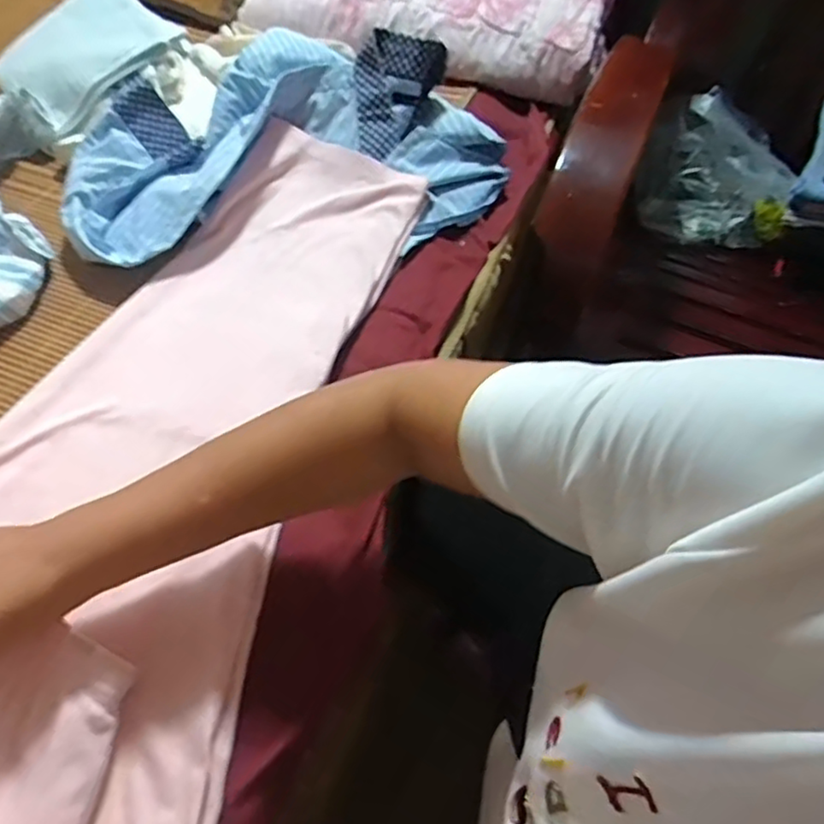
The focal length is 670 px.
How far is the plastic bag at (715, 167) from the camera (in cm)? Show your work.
Opposite edges: (634, 181), (797, 180)
Actual span: about 22.1 cm
Span in pixels = sqrt((797 - 634)^2 + (181 - 180)^2) = 163 px
Depth = focal length * actual span / span in pixels = 670 * 22.1 / 163 = 90.8 cm
